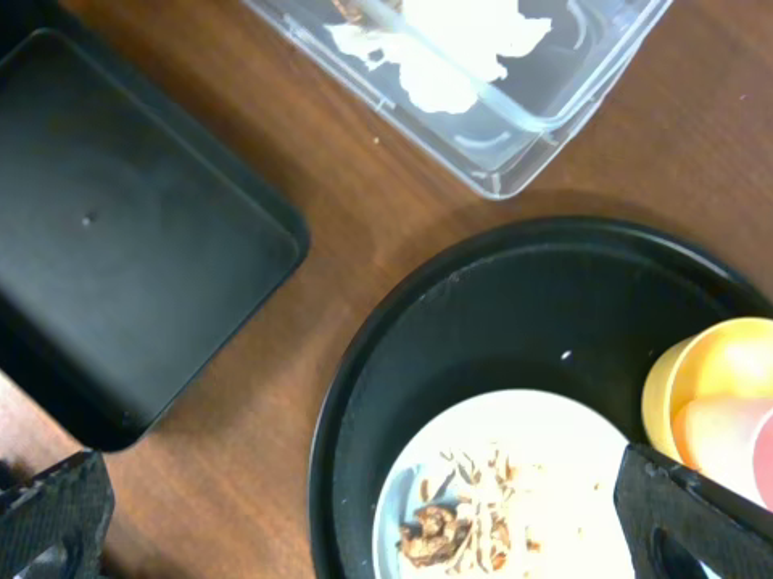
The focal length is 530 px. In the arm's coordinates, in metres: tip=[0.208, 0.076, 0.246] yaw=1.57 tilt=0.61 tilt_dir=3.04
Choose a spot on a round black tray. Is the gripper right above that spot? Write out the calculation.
Round black tray: pixel (551, 304)
Going straight down, the gripper lands at: (338, 399)
Offset right in the picture ≈ 0.148 m
Offset up in the picture ≈ 0.066 m
Picture right, in the arm's axes = (cos(yaw), sin(yaw)) = (cos(1.57), sin(1.57)) = (0.001, 1.000)
Picture up, in the arm's axes = (-sin(yaw), cos(yaw)) = (-1.000, 0.001)
Move = offset right × picture right + offset up × picture up = 0.148 × (0.001, 1.000) + 0.066 × (-1.000, 0.001) = (-0.066, 0.148) m
Target = tip + move = (0.208, 0.076) + (-0.066, 0.148) = (0.142, 0.224) m
Distance to move = √((-0.066)² + 0.148²) = 0.162 m
Lined up (within 0.02 m)? 0.162 ≥ 0.02, so no
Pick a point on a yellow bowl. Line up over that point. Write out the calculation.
Yellow bowl: pixel (748, 359)
Going straight down, the gripper lands at: (338, 399)
Offset right in the picture ≈ 0.268 m
Offset up in the picture ≈ 0.029 m
Picture right, in the arm's axes = (cos(yaw), sin(yaw)) = (cos(1.57), sin(1.57)) = (0.001, 1.000)
Picture up, in the arm's axes = (-sin(yaw), cos(yaw)) = (-1.000, 0.001)
Move = offset right × picture right + offset up × picture up = 0.268 × (0.001, 1.000) + 0.029 × (-1.000, 0.001) = (-0.029, 0.268) m
Target = tip + move = (0.208, 0.076) + (-0.029, 0.268) = (0.179, 0.344) m
Distance to move = √((-0.029)² + 0.268²) = 0.270 m
Lined up before the move (within 0.02 m)? 0.270 ≥ 0.02, so no
